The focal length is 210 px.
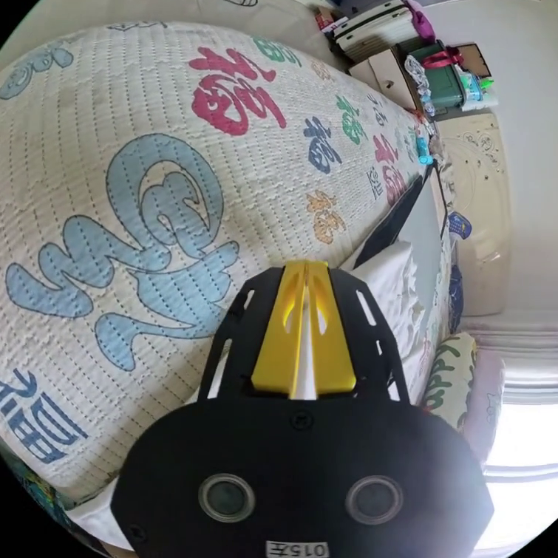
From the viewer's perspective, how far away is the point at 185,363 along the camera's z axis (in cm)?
18.5

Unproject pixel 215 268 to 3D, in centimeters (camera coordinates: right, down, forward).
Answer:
(-6.4, -0.9, 20.4)

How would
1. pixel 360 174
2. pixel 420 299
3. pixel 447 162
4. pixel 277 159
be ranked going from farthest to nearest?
pixel 447 162 → pixel 420 299 → pixel 360 174 → pixel 277 159

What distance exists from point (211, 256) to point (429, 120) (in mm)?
2208

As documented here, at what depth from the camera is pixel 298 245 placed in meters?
0.270

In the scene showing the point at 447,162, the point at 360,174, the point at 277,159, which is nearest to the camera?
the point at 277,159

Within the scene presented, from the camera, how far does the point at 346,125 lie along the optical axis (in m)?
0.354

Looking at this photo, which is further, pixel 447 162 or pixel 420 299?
pixel 447 162

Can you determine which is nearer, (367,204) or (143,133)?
(143,133)

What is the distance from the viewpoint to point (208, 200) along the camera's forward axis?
0.631ft

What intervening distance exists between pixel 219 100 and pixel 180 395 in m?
0.316

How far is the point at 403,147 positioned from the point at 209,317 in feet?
3.035

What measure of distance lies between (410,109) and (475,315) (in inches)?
103.03

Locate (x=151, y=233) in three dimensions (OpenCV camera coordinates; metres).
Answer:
(-0.113, -0.037, 0.162)

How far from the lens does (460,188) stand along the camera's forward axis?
145.8 centimetres

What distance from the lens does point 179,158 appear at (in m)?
0.167

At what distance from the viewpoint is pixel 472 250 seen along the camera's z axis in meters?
1.693

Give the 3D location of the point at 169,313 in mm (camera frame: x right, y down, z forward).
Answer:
(-100, 33, 177)

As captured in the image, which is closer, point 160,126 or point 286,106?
point 160,126

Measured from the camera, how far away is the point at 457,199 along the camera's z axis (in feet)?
5.048

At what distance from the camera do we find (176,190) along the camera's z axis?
0.170 m

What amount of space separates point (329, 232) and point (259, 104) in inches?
8.40

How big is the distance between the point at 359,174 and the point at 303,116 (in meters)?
0.177
